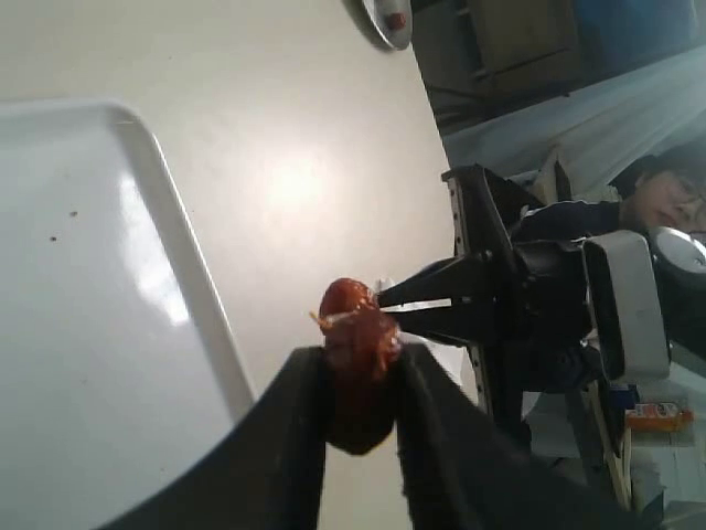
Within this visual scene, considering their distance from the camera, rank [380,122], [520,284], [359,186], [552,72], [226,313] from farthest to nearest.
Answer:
[552,72] > [380,122] > [359,186] > [226,313] > [520,284]

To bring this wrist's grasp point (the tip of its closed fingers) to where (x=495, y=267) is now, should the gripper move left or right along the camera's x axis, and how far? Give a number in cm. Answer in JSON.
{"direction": "right", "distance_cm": 7.0}

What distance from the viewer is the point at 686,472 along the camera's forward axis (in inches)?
81.85

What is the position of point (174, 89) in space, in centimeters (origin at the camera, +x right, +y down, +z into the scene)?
(-12.3, -10.4, 38.0)

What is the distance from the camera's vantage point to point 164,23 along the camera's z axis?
15.09 inches

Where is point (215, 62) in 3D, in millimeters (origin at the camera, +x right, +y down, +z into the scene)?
(-105, -138, 423)

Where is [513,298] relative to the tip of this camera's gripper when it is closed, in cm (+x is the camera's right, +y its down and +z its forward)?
(7.7, -0.4, 14.5)

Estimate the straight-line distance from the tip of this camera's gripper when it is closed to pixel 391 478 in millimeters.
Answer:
461

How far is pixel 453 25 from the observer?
3.526 m

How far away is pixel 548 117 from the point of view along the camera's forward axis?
2.071 m

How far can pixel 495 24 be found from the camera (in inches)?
133.29

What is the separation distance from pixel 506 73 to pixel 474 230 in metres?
3.422

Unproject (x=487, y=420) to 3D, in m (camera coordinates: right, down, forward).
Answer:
(0.021, 0.028, 0.084)

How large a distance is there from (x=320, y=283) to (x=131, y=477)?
0.232 m

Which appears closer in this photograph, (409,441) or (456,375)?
(409,441)

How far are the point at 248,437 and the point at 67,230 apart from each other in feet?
0.825

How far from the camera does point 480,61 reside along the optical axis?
11.372 feet

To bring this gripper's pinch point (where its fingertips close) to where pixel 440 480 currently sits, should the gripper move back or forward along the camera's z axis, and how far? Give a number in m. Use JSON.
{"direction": "back", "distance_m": 0.042}

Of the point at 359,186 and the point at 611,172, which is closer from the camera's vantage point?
the point at 359,186

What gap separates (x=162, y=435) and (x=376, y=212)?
36.0 centimetres

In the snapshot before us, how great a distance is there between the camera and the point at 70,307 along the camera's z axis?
0.929 ft

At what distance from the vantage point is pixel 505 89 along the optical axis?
3.426m

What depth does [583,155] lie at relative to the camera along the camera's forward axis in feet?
6.608

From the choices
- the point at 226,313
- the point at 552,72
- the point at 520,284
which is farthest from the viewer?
the point at 552,72

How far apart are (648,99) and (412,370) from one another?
7.063 ft

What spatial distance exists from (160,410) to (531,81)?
342.9 cm

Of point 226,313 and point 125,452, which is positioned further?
point 226,313
